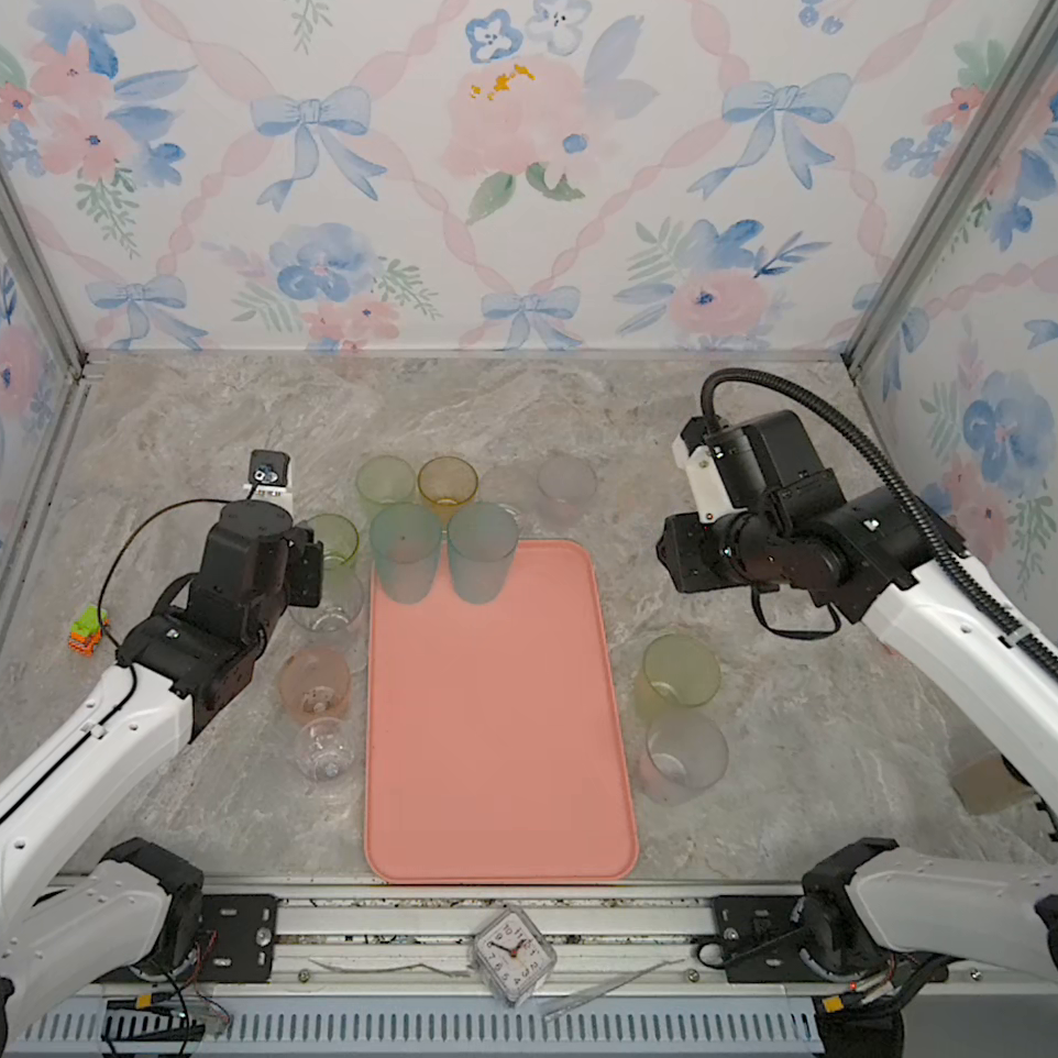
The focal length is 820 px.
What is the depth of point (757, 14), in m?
0.91
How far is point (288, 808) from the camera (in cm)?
83.3
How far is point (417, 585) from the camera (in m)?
0.98
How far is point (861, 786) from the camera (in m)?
0.85
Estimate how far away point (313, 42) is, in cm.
93.4
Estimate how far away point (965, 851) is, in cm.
81.2
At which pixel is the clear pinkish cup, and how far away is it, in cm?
(683, 756), 84.5 cm
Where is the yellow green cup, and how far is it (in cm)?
(669, 679), 91.0 cm
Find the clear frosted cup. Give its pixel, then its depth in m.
(521, 498), 1.068 m
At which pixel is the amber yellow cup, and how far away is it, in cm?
(450, 474), 102.7 cm
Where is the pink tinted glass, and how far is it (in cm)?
(315, 686), 90.7 cm
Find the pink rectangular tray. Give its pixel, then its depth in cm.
(495, 755), 85.8 cm
